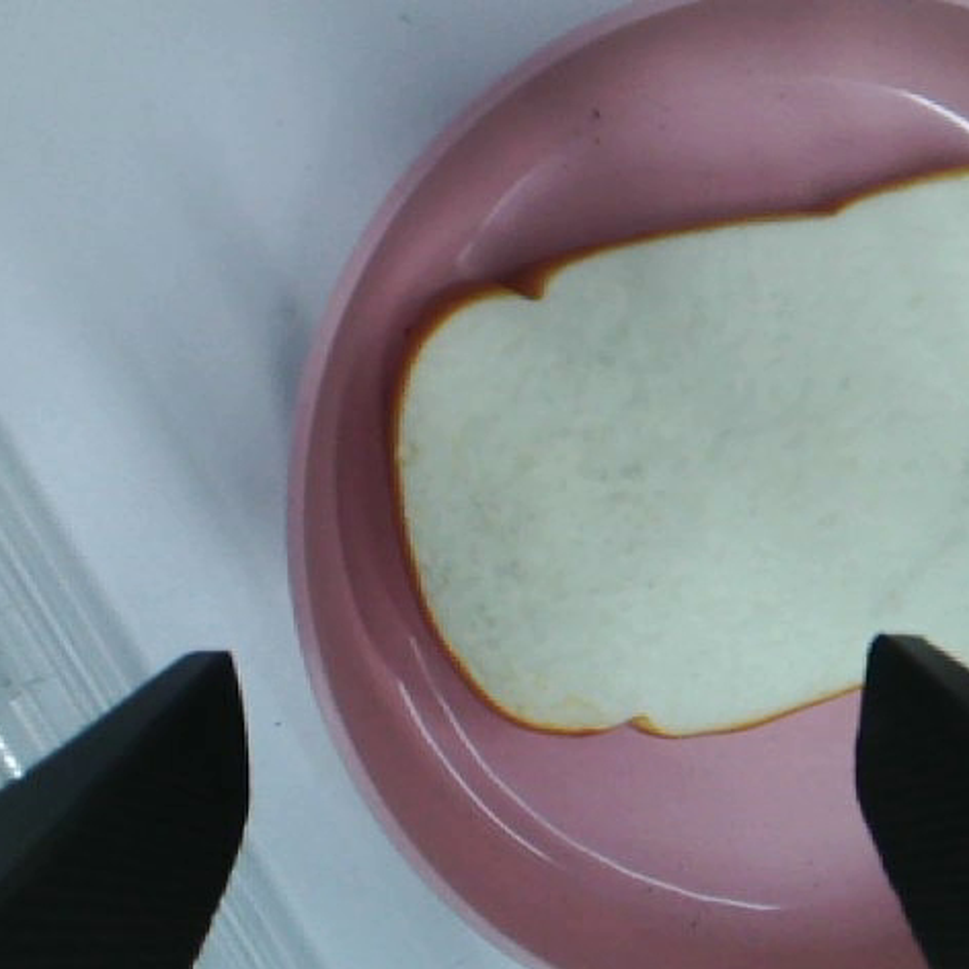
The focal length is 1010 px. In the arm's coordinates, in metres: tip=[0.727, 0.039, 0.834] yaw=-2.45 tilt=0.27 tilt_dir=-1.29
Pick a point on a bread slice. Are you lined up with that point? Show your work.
Bread slice: pixel (729, 456)
Spot straight below the gripper: (494, 561)
Offset right in the picture: about 0.045 m
Offset up in the picture: about 0.021 m
Picture right, in the arm's axes = (cos(yaw), sin(yaw)) = (cos(-2.45), sin(-2.45)) = (-0.770, -0.638)
Picture up, in the arm's axes = (-sin(yaw), cos(yaw)) = (0.638, -0.770)
Move = offset right * picture right + offset up * picture up = 0.045 * (-0.770, -0.638) + 0.021 * (0.638, -0.770) = (-0.021, -0.045) m
Target = tip + move = (0.727, 0.039) + (-0.021, -0.045) = (0.706, -0.006) m
Length of the move = sqrt((-0.021)^2 + (-0.045)^2) = 0.050 m
Lined up (within 0.02 m)? 0.050 >= 0.02, so no
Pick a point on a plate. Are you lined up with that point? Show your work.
Plate: pixel (621, 857)
Spot straight below the gripper: (494, 561)
Offset right in the picture: about 0.030 m
Offset up in the picture: about -0.072 m
Picture right, in the arm's axes = (cos(yaw), sin(yaw)) = (cos(-2.45), sin(-2.45)) = (-0.770, -0.638)
Picture up, in the arm's axes = (-sin(yaw), cos(yaw)) = (0.638, -0.770)
Move = offset right * picture right + offset up * picture up = 0.030 * (-0.770, -0.638) + (-0.072) * (0.638, -0.770) = (-0.069, 0.036) m
Target = tip + move = (0.727, 0.039) + (-0.069, 0.036) = (0.658, 0.075) m
Length of the move = sqrt((-0.069)^2 + 0.036^2) = 0.078 m
Lined up (within 0.02 m)? 0.078 >= 0.02, so no
